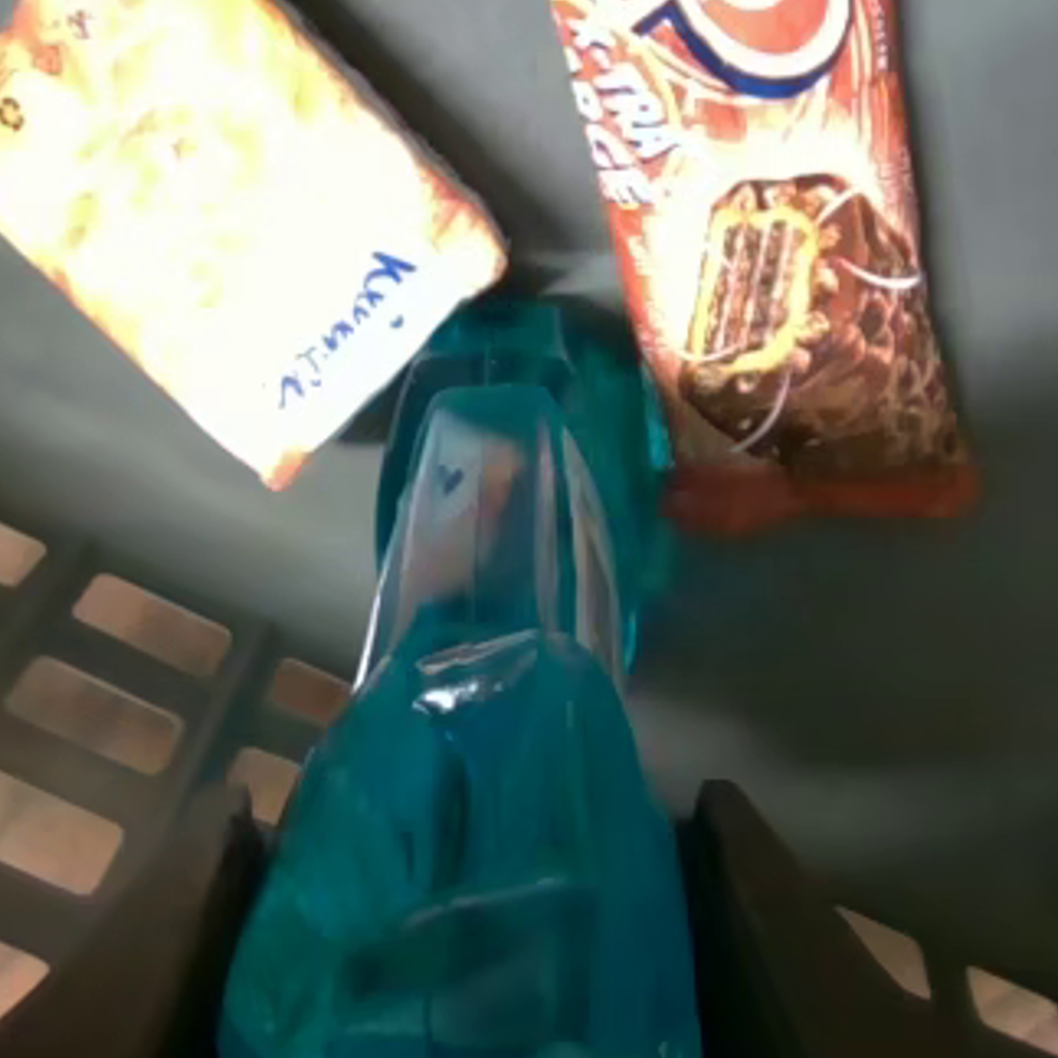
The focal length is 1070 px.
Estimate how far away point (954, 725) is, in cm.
19.5
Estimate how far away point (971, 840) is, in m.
0.203
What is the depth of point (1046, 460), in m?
0.173
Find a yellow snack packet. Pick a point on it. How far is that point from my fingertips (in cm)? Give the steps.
Where the fingertips would meet: at (427, 856), depth: about 9.5 cm
Yellow snack packet: at (188, 165), depth: about 15.0 cm
Ahead = object depth - fingertip depth = 15.0 - 9.5 = 5.5 cm
Right of the fingertips: about -3.4 cm
Down from the fingertips: about -7.8 cm
Distance = sqrt(ahead^2 + right^2 + down^2) = sqrt(5.5^2 + (-3.4)^2 + (-7.8)^2) = 10.1 cm
